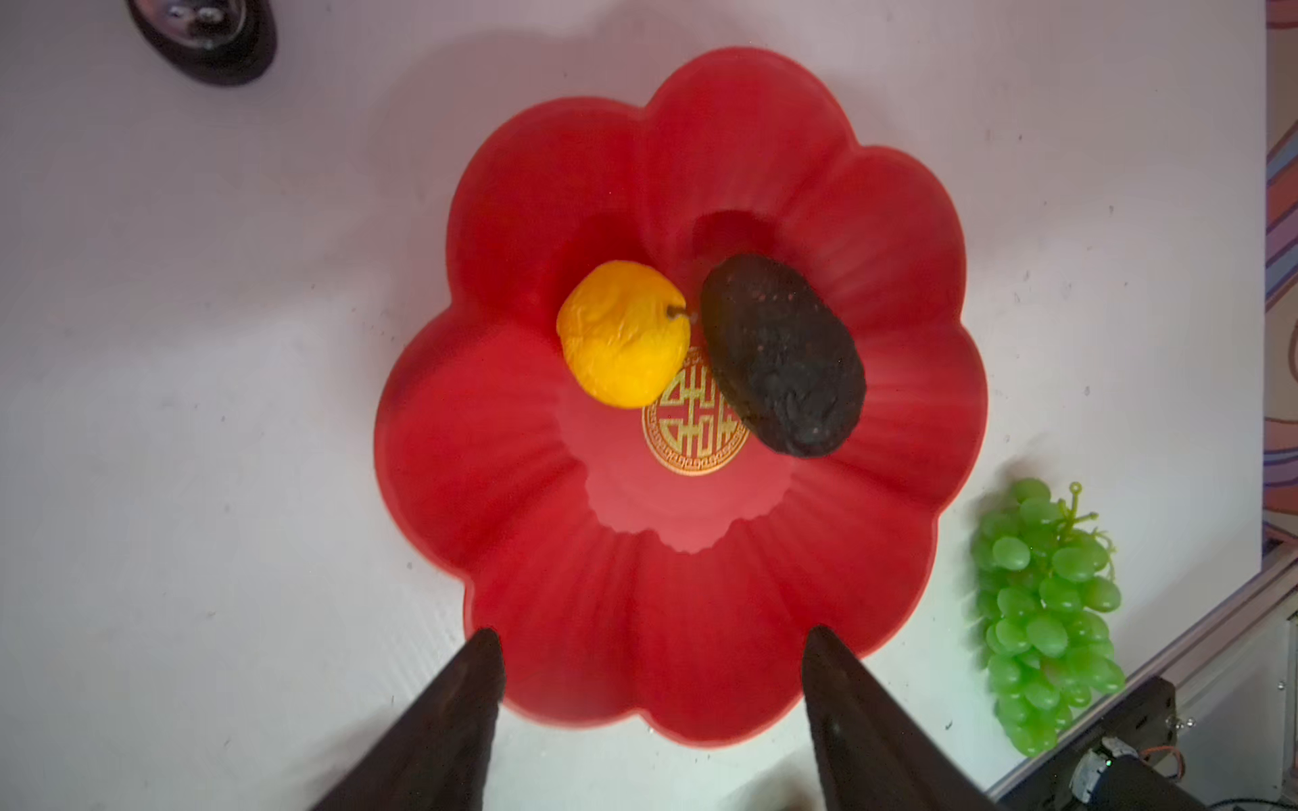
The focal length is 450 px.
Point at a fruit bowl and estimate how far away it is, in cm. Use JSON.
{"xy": [651, 550], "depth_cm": 22.4}
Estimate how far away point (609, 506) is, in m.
0.217
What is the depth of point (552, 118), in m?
0.141
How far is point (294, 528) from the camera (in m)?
0.181
